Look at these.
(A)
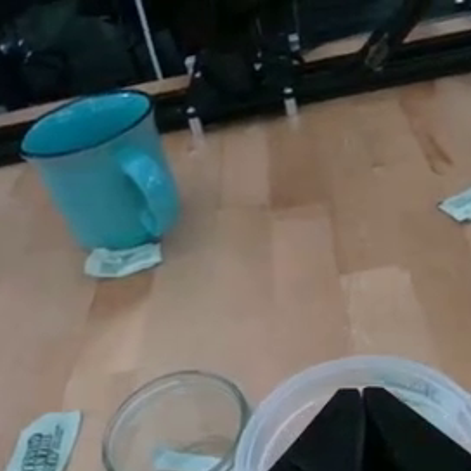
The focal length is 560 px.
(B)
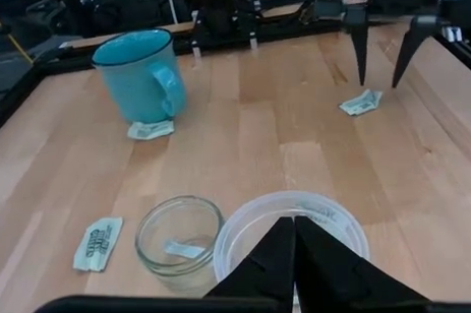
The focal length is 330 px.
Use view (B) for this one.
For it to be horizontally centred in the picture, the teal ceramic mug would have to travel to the right.
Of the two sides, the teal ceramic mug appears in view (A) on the left.
